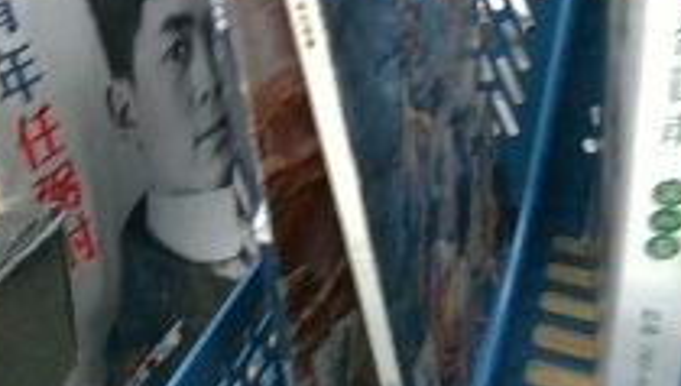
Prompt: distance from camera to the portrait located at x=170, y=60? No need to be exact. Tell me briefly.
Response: Roughly 279 millimetres.

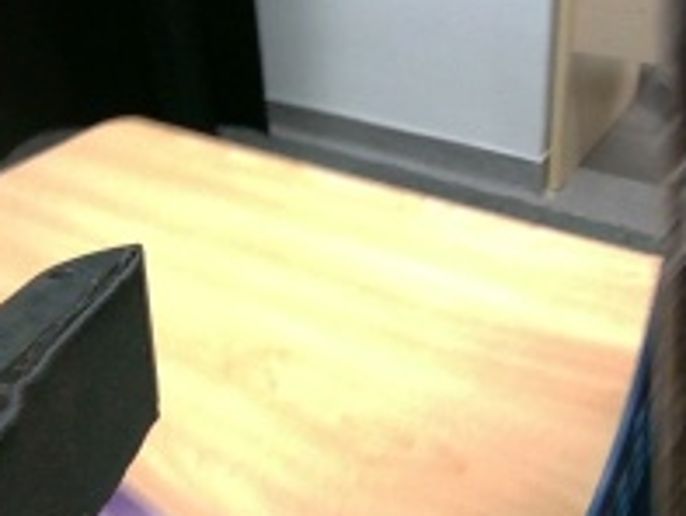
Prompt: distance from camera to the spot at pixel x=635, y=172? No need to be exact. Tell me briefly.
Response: Roughly 1657 millimetres.

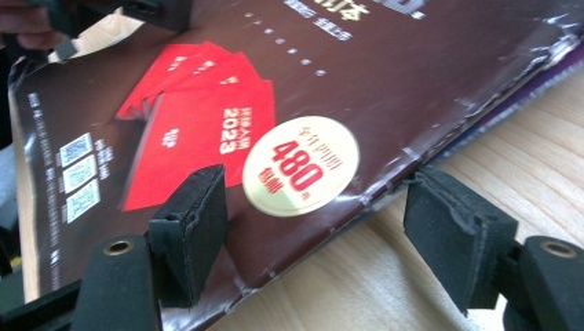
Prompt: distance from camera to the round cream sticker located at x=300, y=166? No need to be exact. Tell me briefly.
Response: Roughly 113 millimetres.

